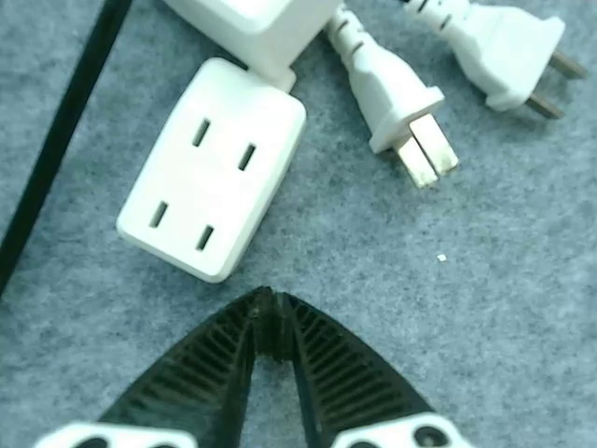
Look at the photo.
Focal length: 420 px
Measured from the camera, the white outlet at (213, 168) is 10.2 cm away.
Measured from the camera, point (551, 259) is 12.5 cm away.
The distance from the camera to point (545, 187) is 12.4 cm.
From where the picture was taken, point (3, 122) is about 11.8 cm away.
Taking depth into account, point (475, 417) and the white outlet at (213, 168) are 10.5 cm apart.
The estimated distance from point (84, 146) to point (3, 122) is 2.3 cm.
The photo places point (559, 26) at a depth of 11.2 cm.
